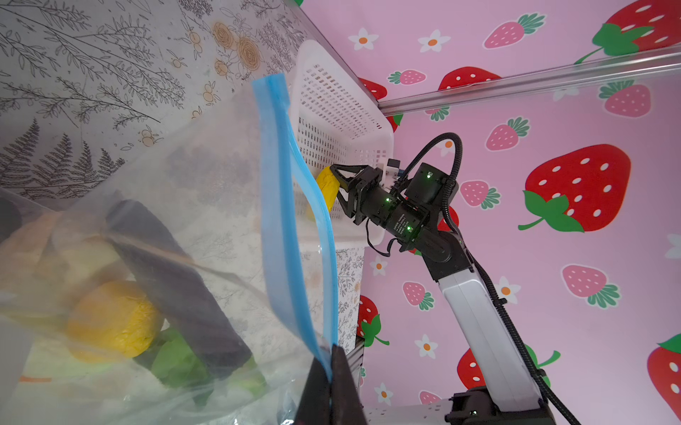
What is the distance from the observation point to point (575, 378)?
1.716ft

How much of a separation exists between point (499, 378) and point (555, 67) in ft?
2.087

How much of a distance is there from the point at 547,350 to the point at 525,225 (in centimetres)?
27.2

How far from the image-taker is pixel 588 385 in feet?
1.679

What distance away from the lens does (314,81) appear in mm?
381

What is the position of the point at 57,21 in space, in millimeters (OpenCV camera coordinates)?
(-233, -163, 204)

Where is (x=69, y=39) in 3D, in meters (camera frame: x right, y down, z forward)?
(-0.229, -0.152, 0.210)

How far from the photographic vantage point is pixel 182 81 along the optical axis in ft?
0.937

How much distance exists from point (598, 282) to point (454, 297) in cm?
42.0

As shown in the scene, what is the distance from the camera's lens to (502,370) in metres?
0.317

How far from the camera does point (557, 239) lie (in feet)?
1.800

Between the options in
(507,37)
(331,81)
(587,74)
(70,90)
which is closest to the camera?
(70,90)

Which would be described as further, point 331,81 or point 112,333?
point 331,81

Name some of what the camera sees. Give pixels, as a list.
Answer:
- zip-top bag [206,176]

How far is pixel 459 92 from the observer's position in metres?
0.656

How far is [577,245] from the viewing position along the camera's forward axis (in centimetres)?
52.9

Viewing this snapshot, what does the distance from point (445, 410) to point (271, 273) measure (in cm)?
42.9

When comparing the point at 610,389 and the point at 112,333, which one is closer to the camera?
the point at 112,333
